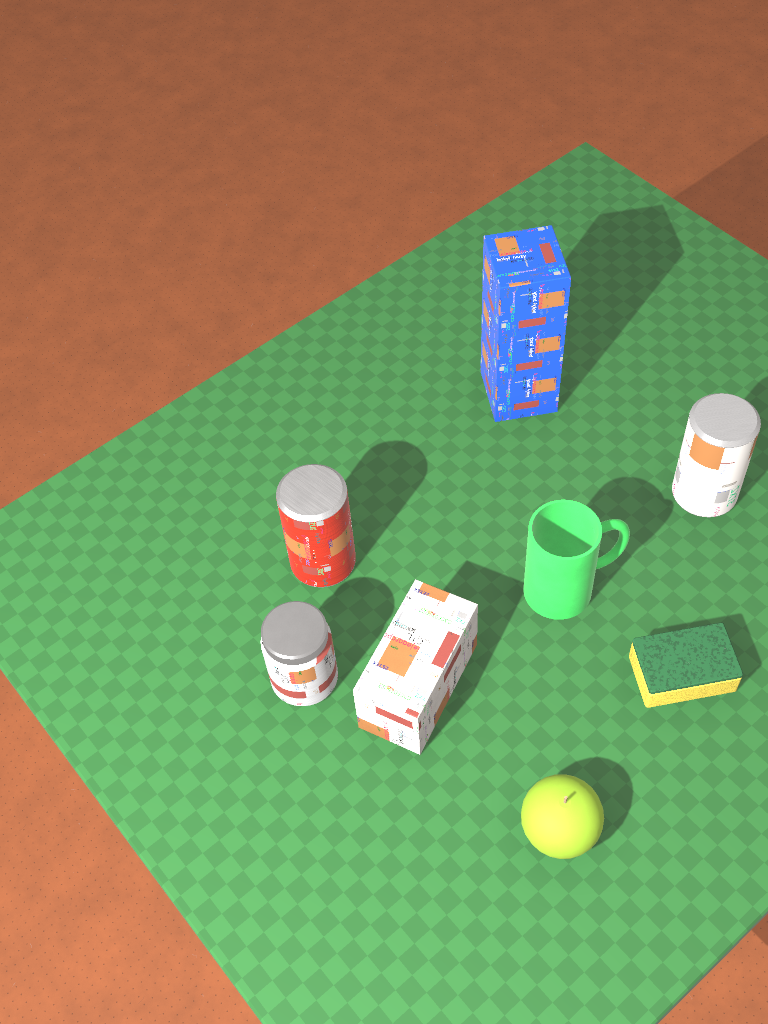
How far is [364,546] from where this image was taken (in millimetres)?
1222

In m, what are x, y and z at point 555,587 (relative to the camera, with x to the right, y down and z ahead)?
(0.158, 0.070, 1.116)

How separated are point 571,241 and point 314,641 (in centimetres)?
66.3

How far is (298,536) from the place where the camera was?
3.685 feet

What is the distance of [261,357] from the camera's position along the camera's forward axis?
1.377m

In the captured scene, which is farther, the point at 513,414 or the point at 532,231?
the point at 513,414

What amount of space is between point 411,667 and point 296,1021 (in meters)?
0.300

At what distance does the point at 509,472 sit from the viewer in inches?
49.83

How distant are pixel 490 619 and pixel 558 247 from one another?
365 mm

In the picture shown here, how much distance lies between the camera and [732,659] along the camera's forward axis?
3.577 feet

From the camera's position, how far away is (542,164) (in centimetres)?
297.4

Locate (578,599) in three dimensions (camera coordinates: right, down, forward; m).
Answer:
(0.183, 0.082, 1.139)

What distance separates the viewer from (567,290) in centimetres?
115.9

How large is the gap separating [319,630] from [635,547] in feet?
1.136

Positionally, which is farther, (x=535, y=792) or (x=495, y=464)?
(x=495, y=464)

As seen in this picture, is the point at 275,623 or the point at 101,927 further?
the point at 101,927

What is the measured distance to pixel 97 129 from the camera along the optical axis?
314.1cm

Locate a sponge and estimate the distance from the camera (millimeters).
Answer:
(685, 664), 1090 millimeters
